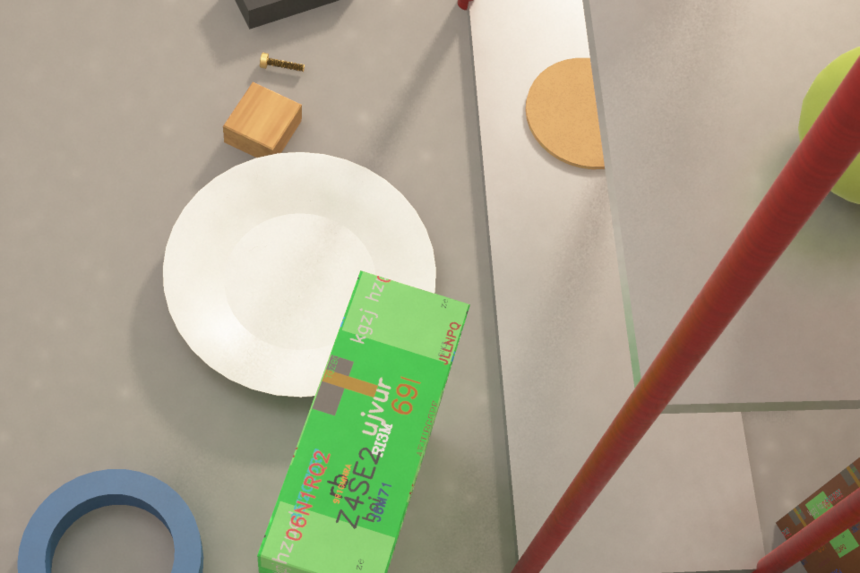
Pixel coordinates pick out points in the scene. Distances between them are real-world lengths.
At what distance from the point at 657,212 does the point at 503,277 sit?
0.34 m

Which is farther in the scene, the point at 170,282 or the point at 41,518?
the point at 170,282

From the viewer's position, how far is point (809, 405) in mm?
542

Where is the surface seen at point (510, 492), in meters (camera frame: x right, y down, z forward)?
(0.052, 0.134, 0.845)

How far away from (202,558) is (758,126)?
0.43 metres

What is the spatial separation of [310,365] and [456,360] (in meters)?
0.10

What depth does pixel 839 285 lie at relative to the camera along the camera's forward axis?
562 mm

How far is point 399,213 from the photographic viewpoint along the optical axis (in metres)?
0.91

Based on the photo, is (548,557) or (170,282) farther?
(170,282)

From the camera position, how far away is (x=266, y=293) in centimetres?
88.6

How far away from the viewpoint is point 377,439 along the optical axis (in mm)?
638

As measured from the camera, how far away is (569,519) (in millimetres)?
662

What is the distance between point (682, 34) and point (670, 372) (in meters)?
0.20

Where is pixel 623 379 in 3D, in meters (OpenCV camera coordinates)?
(0.130, 0.062, 0.877)

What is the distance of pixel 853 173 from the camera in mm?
541

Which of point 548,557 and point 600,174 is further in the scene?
point 600,174

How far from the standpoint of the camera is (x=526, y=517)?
829 millimetres

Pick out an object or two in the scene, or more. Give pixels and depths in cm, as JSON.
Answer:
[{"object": "block", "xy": [262, 122], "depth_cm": 92.1}]
